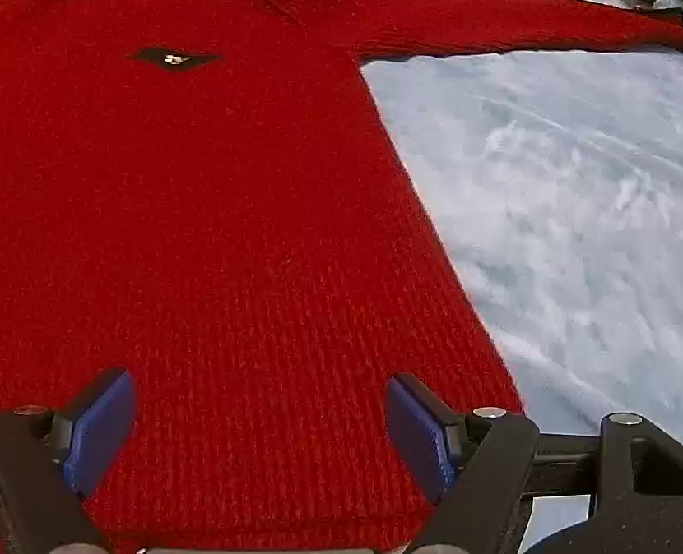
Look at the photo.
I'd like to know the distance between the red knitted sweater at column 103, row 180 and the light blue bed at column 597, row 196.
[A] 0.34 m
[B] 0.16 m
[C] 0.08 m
A

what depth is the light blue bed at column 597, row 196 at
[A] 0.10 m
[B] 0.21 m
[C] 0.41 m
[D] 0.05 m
C

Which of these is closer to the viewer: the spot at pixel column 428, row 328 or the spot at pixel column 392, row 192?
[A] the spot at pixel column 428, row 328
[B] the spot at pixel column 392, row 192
A

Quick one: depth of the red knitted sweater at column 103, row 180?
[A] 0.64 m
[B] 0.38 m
B

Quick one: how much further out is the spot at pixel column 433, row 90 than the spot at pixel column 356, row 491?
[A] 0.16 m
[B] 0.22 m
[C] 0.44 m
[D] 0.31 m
B

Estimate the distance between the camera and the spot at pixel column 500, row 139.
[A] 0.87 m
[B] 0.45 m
B

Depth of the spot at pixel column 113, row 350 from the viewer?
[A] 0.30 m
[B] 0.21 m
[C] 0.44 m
A

